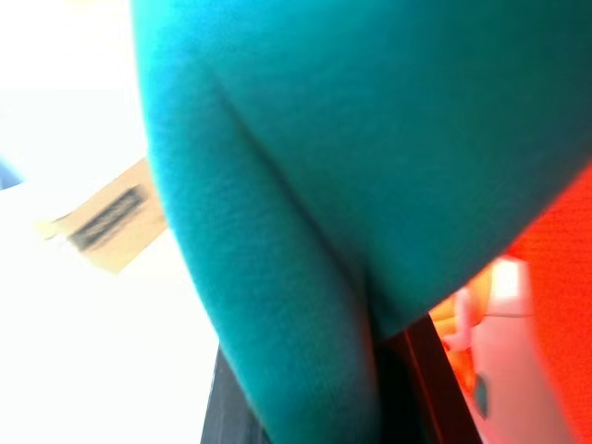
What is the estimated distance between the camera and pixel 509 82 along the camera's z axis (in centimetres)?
5.5

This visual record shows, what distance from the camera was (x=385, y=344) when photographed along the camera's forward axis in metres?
0.06

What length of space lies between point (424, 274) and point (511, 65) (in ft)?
0.11

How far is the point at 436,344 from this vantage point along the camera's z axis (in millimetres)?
61

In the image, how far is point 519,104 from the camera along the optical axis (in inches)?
2.19

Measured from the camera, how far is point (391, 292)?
0.198 feet

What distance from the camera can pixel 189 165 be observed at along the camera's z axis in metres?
0.06

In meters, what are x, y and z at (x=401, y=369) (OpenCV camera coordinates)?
(0.018, 0.024, 0.060)

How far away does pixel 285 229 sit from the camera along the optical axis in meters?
0.06

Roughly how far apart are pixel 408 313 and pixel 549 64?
0.144 feet

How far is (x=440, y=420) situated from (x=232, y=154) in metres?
0.05

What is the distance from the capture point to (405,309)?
0.06 metres

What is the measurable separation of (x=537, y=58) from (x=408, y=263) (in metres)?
0.04

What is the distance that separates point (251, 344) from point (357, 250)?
0.02 meters

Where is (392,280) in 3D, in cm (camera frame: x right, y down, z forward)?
(1.7, 1.0, 6.0)

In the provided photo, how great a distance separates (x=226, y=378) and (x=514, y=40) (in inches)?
2.68

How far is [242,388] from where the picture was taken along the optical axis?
0.188 feet

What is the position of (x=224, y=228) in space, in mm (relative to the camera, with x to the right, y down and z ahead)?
(-10, 1, 55)
